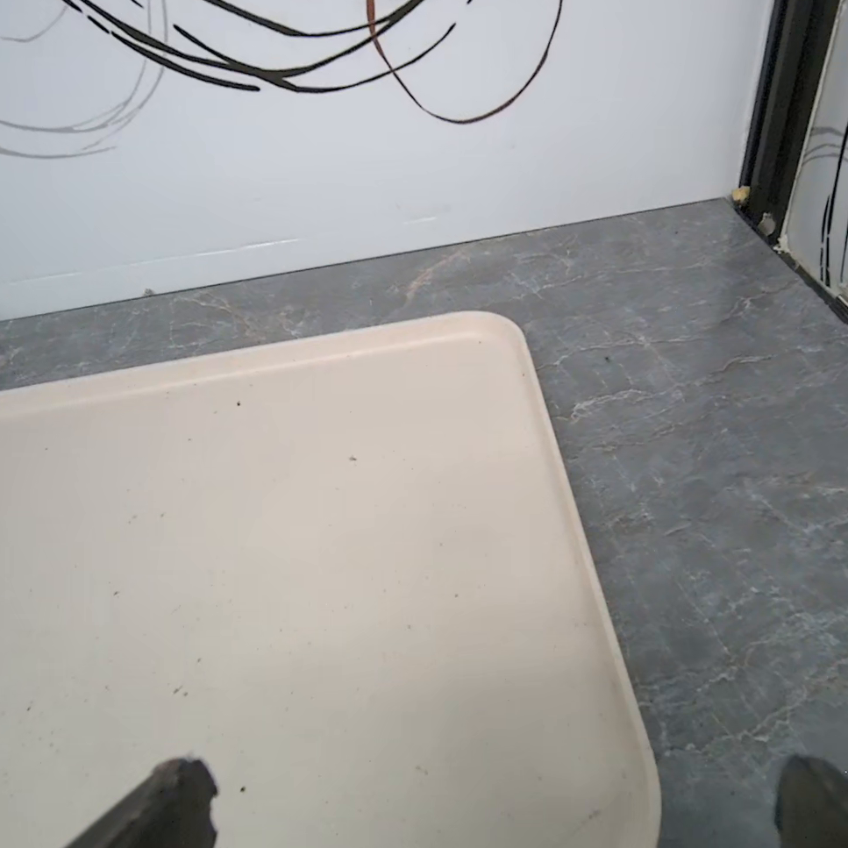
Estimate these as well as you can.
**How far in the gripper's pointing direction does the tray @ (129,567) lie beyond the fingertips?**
approx. 14.0 centimeters

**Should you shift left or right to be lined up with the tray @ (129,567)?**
left

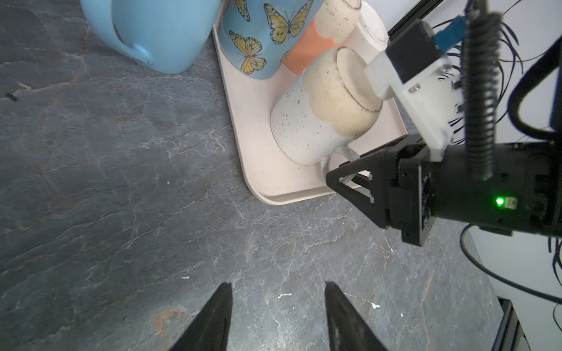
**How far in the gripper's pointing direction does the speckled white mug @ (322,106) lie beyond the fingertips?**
approx. 12.5 centimeters

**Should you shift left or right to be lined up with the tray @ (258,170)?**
left

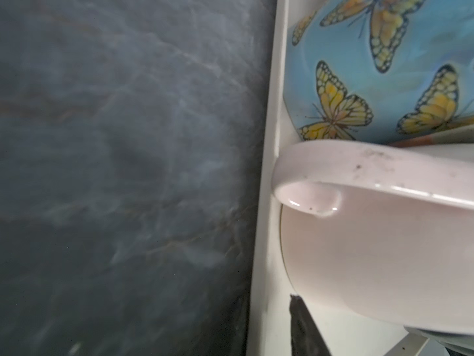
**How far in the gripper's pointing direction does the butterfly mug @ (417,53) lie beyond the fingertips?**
approx. 2.9 centimeters

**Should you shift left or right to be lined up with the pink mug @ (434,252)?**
right

